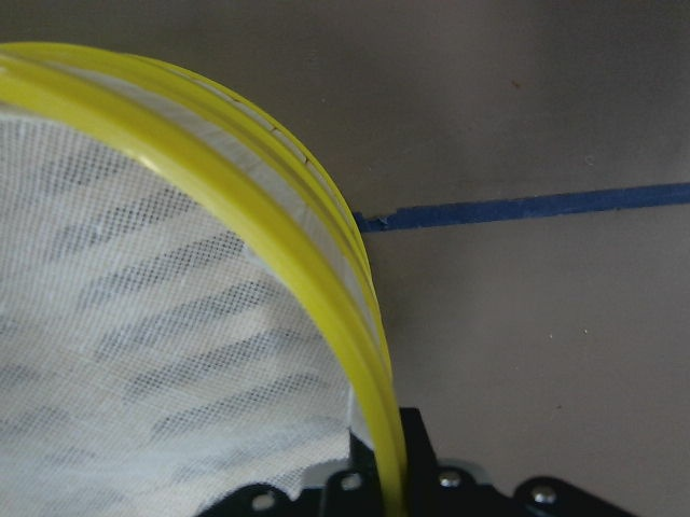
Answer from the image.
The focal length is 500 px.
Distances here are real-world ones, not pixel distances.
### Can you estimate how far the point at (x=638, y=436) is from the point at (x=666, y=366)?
43 millimeters

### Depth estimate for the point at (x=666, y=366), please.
263 millimeters

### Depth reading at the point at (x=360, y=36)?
210 millimeters

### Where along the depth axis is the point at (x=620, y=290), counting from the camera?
249 millimeters

